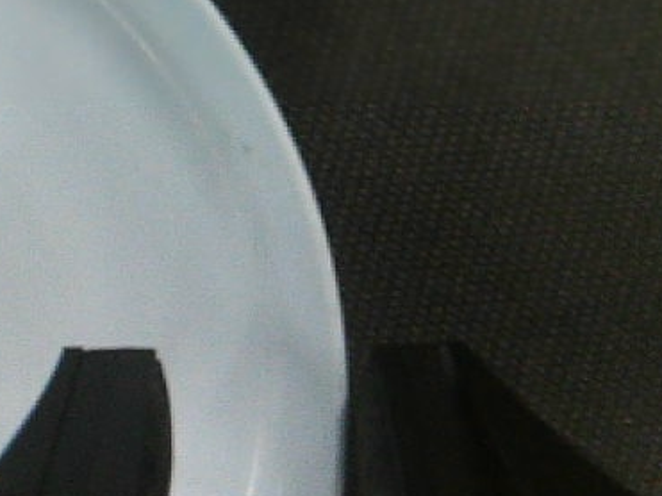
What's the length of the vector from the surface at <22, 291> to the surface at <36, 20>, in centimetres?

Just about 4.4 cm.

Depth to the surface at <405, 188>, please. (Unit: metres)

Approximately 0.152 m.

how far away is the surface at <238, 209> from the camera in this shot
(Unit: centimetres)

About 13.0 cm.

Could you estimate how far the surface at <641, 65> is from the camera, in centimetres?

15.6 cm, roughly.

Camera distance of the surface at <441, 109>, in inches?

I'd estimate 6.0 in.

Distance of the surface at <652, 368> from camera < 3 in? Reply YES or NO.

NO.

